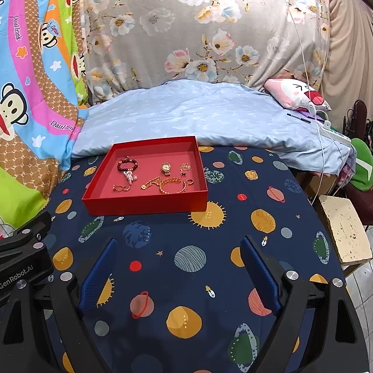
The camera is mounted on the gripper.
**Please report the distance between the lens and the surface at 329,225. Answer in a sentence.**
I'd say 58.1 cm.

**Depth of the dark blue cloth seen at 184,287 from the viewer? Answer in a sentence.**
That's 22.7 cm.

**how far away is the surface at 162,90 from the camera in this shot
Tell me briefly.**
Roughly 105.4 cm.

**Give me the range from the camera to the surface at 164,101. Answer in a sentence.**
It's roughly 88.8 cm from the lens.

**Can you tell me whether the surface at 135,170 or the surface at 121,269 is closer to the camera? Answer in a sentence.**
I'd say the surface at 121,269.

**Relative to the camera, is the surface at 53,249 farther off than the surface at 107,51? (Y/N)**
N.

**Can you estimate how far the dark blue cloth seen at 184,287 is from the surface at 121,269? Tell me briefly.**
About 10.5 cm.

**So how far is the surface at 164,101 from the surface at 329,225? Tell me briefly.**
Just about 102.4 cm.

